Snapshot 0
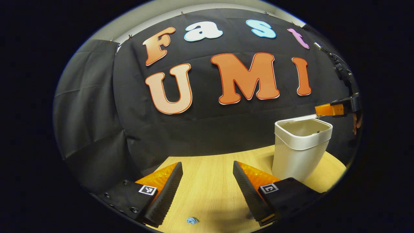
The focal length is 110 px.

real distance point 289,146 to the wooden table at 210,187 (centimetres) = 38.0
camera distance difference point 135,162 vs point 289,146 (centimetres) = 38.3
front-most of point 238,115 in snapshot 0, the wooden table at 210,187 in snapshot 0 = wooden table at 210,187 in snapshot 0
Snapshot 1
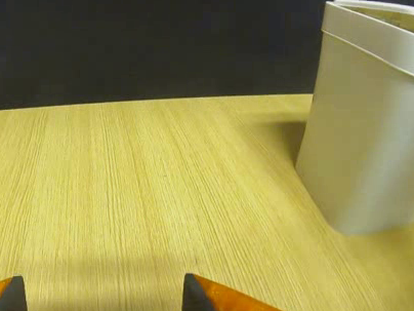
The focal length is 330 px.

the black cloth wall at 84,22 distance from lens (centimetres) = 42.0
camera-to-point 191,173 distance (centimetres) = 42.8
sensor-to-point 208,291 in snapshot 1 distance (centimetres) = 12.9
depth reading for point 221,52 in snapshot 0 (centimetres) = 47.0
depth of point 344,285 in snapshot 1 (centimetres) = 31.6
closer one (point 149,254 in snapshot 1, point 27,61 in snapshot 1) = point 149,254 in snapshot 1
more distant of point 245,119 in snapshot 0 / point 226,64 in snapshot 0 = point 245,119 in snapshot 0
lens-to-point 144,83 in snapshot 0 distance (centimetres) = 62.5
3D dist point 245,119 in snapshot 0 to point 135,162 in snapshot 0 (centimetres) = 88.0
